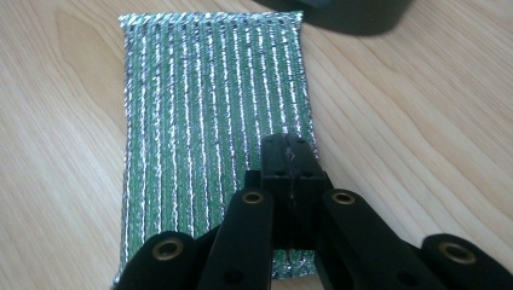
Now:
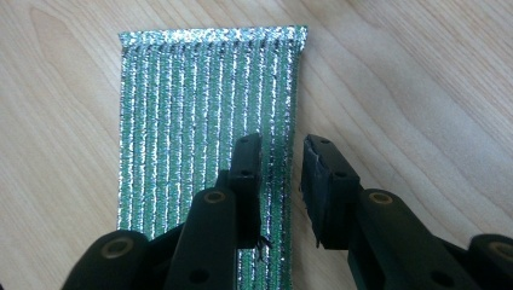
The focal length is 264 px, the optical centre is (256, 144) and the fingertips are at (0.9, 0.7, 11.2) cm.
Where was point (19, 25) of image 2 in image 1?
[38, 24]
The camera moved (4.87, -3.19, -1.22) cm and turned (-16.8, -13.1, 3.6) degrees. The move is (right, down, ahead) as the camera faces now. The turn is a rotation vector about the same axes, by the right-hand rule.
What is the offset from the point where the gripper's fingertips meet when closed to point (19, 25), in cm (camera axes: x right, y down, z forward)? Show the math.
Match in image 1: (38, 24)
Lens distortion: small
With the camera's turn undone = (38, 24) rotated by (16.8, 13.1, -3.6) degrees = (89, -43)
Parallax in x = 89 - 19 = 70 px
Pixels from centre = 89 - 256 = -167 px
Depth = (focal length * move right - pixels from centre * move ahead) / parallax = (264 * 4.87 - (-167) * (-1.22)) / 70 = (1285.68 - 203.74) / 70 = 1081.94 / 70 = 15.5 cm
Right of the camera = (x - centre x) * depth / focal length = (19 - 256) * 15.5 / 264 = -13.9 cm
Down from the camera = (y - centre y) * depth / focal length = (25 - 144) * 15.5 / 264 = -7.0 cm
From the fingertips = (right, down, depth) - fingertips = (-13.9, -7.0, 15.5) - (0.9, 0.7, 11.2) = (-14.8, -7.7, 4.3) cm
Would the fingertips close on that exact spot? no
